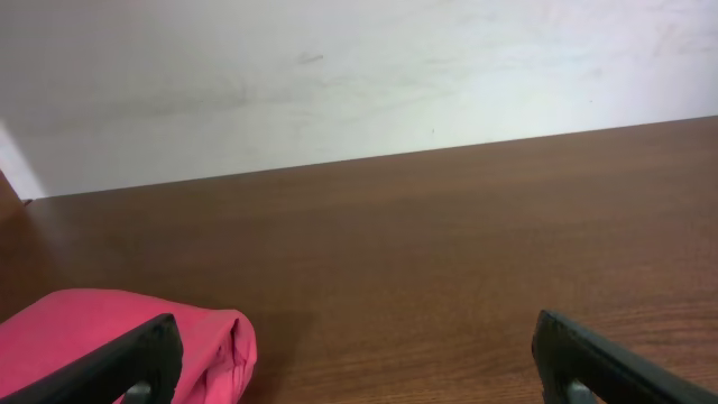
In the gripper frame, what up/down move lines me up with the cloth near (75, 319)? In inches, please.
5.0 inches down.
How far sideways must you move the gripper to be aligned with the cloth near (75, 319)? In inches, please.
8.5 inches left.
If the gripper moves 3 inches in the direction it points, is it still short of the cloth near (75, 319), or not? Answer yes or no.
Yes.
